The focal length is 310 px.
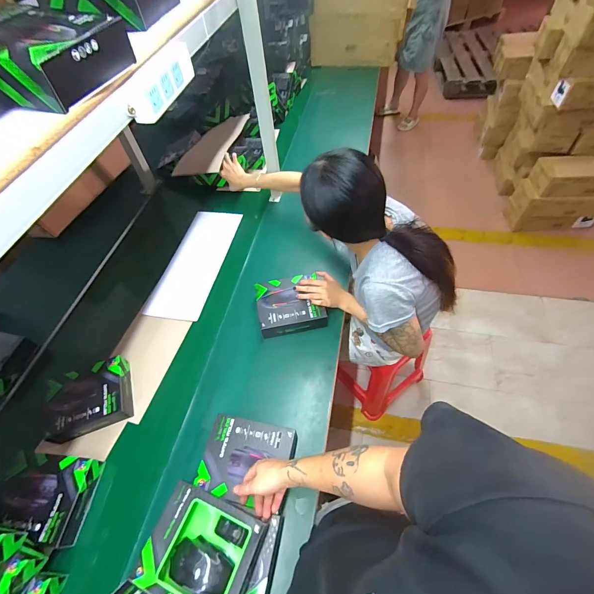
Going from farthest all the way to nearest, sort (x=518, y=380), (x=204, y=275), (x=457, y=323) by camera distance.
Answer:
(x=457, y=323) > (x=518, y=380) > (x=204, y=275)

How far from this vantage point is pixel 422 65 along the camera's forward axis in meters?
2.21

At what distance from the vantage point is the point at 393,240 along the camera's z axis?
0.70 m

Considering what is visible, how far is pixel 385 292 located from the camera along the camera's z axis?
70.0 cm

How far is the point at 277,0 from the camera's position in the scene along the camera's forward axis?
6.388ft

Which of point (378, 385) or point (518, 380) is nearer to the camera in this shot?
point (378, 385)

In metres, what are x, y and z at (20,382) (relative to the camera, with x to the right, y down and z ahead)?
(-0.749, 0.231, 0.828)

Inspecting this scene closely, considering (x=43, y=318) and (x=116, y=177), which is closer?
(x=43, y=318)

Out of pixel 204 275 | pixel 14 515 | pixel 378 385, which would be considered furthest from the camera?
pixel 378 385

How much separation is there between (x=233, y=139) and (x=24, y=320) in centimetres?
94.7

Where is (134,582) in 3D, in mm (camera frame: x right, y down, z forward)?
(-264, 463, 493)

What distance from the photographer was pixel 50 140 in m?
0.36

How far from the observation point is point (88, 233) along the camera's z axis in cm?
119.6

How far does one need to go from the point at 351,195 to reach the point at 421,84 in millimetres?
2374

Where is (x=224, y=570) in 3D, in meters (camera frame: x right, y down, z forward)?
(-0.127, 0.479, 0.536)

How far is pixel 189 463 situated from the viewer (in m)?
0.69

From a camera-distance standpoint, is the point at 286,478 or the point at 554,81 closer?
the point at 286,478

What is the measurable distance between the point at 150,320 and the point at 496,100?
98.06 inches

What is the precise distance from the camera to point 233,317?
3.021 feet

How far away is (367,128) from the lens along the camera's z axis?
1412 mm

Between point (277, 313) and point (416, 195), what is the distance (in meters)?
1.85

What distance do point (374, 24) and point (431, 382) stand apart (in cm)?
173.8

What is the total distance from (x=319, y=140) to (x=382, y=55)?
0.67 meters
